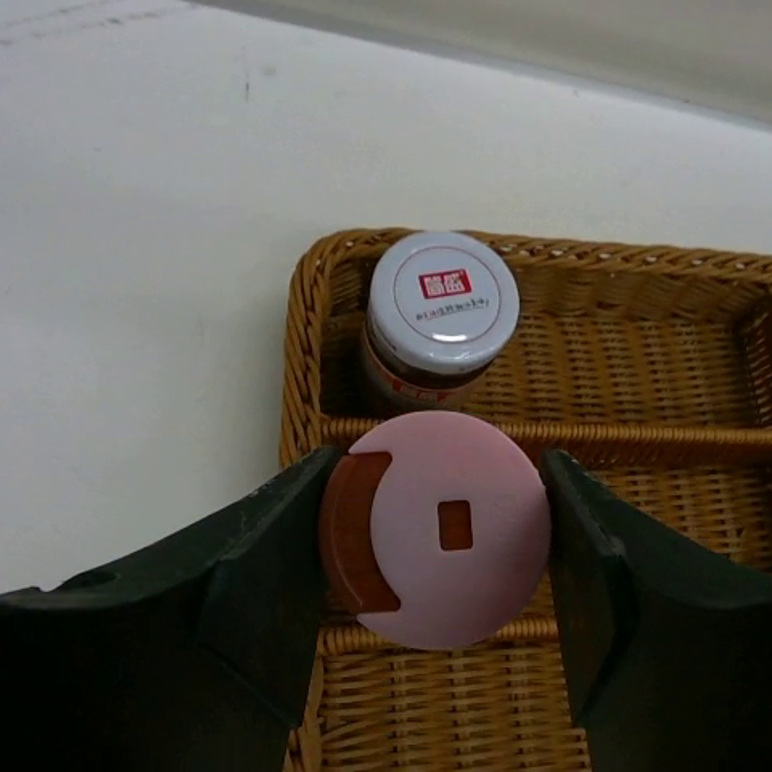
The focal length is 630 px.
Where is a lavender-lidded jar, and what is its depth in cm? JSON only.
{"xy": [443, 311], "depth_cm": 25.2}
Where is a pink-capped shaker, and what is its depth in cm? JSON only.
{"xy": [447, 533], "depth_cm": 12.4}
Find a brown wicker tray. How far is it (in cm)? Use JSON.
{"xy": [632, 259], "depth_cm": 33.5}
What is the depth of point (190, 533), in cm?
9.3
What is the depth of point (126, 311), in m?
0.334
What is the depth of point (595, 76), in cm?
46.7
